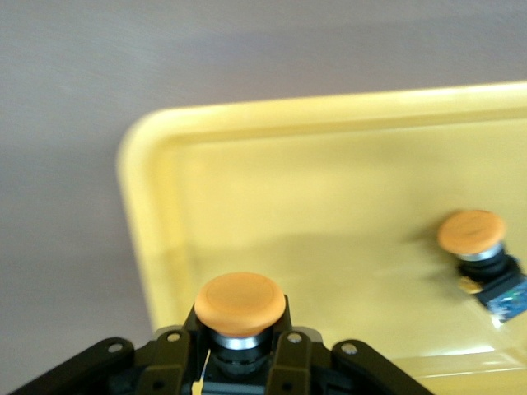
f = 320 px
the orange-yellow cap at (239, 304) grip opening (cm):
4.0
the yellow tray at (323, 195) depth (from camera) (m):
0.221
